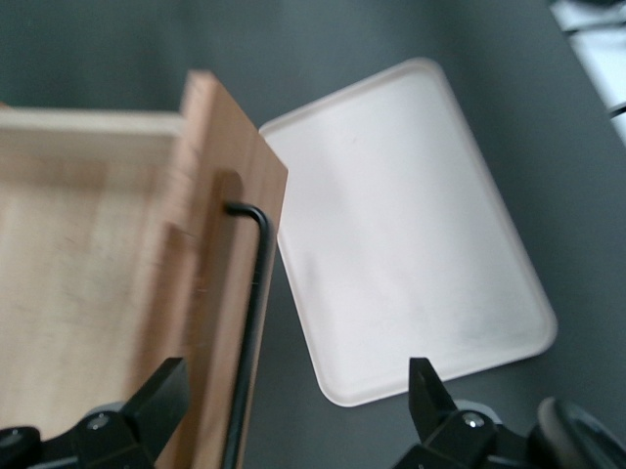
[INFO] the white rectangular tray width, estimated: 10.9 inches
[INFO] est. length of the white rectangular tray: 15.5 inches
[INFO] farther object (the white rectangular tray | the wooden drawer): The white rectangular tray
